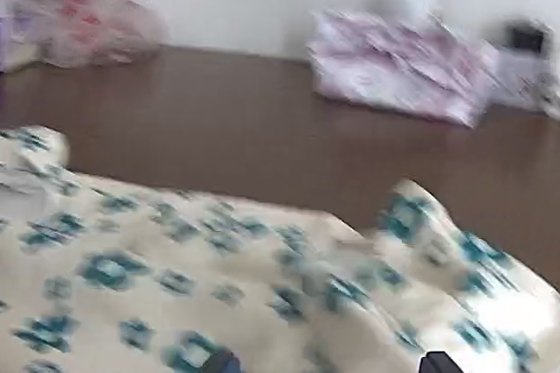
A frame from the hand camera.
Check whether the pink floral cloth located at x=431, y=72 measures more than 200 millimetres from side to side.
no
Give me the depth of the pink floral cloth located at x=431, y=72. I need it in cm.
About 69.6 centimetres.
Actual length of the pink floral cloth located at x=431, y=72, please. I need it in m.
Probably 0.211 metres.
